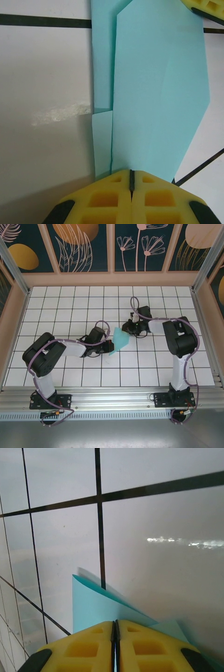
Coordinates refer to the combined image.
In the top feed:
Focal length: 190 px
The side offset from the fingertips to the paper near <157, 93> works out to 1.6 centimetres to the right.
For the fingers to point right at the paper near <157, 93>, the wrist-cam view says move up.
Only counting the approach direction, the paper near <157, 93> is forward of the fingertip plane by 3.7 centimetres.
